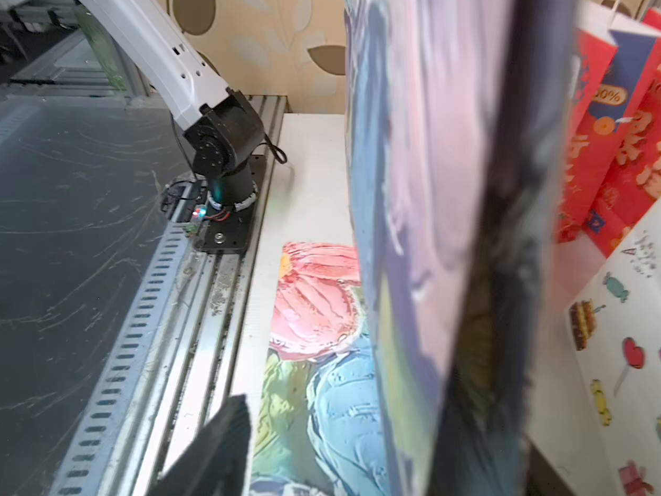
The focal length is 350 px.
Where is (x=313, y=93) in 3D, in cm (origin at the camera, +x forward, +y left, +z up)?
(76.8, 3.3, 32.0)

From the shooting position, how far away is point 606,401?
0.32 metres

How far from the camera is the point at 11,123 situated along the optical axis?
2.279ft

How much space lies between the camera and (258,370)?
394mm

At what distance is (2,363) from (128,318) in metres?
0.12

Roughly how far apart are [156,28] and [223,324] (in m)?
0.32

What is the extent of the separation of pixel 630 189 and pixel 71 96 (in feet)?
3.29

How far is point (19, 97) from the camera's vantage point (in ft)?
2.49

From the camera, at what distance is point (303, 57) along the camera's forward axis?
0.71 m

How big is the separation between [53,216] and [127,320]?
0.754 feet

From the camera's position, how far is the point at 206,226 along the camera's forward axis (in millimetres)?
510

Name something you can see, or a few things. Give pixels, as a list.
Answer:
- bag [422,129]

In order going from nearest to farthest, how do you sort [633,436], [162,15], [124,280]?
[633,436] < [162,15] < [124,280]

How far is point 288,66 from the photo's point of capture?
28.70 inches

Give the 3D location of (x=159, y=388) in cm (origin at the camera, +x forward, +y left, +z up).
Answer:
(38.5, 16.9, -12.9)

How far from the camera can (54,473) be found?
1.127ft

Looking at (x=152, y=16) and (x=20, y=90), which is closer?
(x=152, y=16)

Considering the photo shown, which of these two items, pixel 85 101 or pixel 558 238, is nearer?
pixel 558 238
